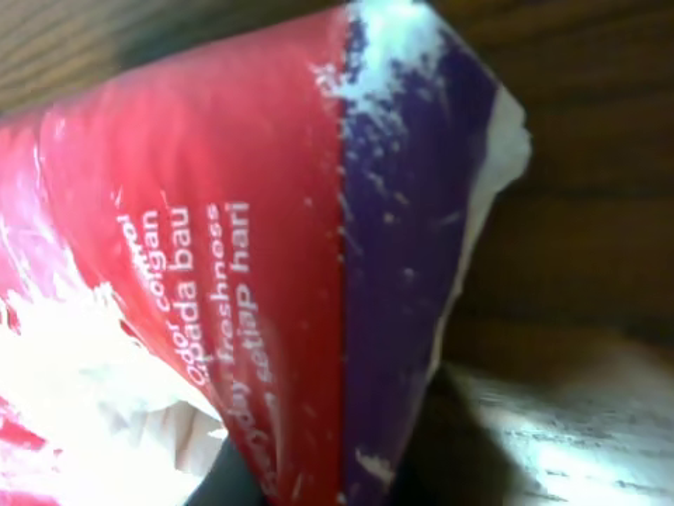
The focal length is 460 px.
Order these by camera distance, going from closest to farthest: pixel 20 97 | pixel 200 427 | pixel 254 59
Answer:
pixel 254 59
pixel 200 427
pixel 20 97

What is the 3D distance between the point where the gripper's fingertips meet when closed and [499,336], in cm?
4.5

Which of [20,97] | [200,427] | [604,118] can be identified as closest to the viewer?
[604,118]

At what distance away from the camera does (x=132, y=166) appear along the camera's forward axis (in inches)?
2.61

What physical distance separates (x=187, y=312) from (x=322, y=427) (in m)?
0.025

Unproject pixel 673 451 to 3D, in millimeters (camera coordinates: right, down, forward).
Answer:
(59, 35, 86)

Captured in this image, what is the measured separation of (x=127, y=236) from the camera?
68 mm

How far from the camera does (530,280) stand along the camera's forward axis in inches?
3.59

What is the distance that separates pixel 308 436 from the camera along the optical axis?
0.204 feet

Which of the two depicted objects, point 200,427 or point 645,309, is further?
point 200,427

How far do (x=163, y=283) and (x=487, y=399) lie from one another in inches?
2.82

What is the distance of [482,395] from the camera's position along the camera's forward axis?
10.0 centimetres

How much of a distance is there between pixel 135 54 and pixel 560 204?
0.392 feet

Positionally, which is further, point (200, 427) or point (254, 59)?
point (200, 427)

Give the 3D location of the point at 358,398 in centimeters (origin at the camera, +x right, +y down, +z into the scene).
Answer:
(0.3, 1.9, 6.2)

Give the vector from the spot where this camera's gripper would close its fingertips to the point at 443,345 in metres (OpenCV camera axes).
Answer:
(0.032, -0.014, 0.007)

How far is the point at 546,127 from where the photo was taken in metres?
0.085

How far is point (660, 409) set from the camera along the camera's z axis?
0.085 metres

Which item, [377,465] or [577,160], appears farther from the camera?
[577,160]

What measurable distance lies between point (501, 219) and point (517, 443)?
47 millimetres

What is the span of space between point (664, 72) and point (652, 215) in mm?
23

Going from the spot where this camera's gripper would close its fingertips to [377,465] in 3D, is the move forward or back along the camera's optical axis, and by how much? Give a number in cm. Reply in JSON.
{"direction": "back", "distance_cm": 3.2}

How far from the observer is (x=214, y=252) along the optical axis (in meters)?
0.062

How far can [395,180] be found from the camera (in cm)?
5.7

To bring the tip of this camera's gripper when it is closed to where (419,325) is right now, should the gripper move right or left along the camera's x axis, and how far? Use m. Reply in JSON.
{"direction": "right", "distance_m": 0.020}

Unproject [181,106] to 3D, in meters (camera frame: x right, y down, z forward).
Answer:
(-0.022, -0.021, 0.063)

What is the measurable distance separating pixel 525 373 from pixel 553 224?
1.20 inches
